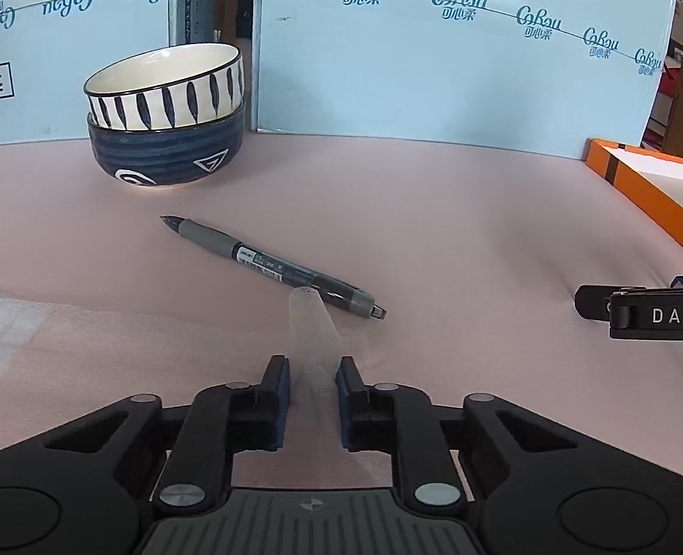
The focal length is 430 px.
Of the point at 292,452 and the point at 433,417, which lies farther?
the point at 292,452

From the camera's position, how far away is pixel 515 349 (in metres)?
0.199

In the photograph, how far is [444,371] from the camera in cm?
18.4

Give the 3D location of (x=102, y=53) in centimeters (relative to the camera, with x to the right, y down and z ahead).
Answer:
(-20.6, -19.6, 30.0)

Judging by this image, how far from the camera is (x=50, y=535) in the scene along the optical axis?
4.1 cm

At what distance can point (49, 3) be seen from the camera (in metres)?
0.259

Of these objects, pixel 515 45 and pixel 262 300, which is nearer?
pixel 262 300

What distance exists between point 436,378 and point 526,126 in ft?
1.128

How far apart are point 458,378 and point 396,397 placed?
3.67 inches

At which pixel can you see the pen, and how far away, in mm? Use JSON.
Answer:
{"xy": [272, 264], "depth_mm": 215}

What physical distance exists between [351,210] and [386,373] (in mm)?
134

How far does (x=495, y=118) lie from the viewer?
0.401 m

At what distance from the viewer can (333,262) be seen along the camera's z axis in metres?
0.235

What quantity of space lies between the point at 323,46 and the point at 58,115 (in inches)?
10.19

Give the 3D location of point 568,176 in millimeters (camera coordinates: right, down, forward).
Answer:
(236, -101, 396)

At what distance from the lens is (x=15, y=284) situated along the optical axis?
0.188 metres

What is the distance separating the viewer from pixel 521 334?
0.208 m

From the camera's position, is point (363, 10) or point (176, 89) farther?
point (363, 10)
